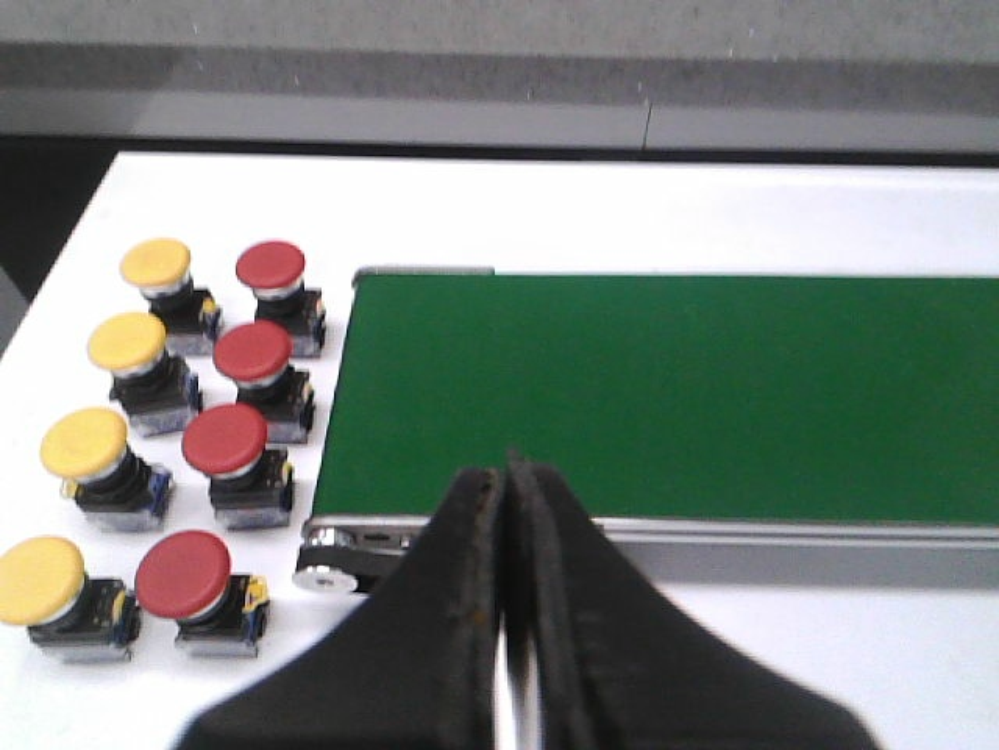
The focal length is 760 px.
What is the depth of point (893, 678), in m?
0.35
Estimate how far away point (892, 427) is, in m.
0.36
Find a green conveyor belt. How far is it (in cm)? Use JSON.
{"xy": [684, 397], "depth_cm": 37.2}
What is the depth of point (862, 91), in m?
0.53
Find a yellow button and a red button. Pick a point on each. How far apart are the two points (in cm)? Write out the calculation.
Yellow button: at (39, 569), depth ~ 31.5 cm
Red button: at (181, 577), depth ~ 31.3 cm
Offset in the image plane ~ 5.9 cm
Depth offset = 31.5 - 31.3 = 0.2 cm
Total distance = sqrt(offset in the image plane**2 + depth offset**2) = sqrt(5.9**2 + 0.2**2) = 5.9 cm
